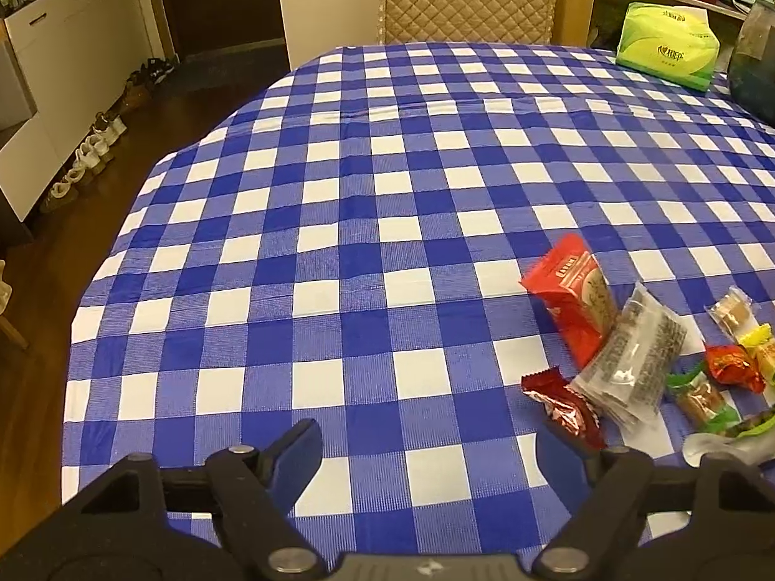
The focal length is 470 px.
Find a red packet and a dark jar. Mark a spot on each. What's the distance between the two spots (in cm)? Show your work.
Red packet: at (572, 293), depth ~ 23.0 cm
Dark jar: at (764, 64), depth ~ 42.4 cm
Gap across the image ~ 48.6 cm
Depth gap = 42.4 - 23.0 = 19.4 cm
Distance = sqrt(gap across the image**2 + depth gap**2) = sqrt(48.6**2 + 19.4**2) = 52.3 cm
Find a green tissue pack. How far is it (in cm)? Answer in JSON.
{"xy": [668, 45], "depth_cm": 47.1}
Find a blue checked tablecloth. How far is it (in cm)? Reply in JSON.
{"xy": [378, 231], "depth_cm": 31.2}
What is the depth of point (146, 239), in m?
0.308
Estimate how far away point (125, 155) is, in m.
1.787
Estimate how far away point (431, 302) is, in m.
0.274
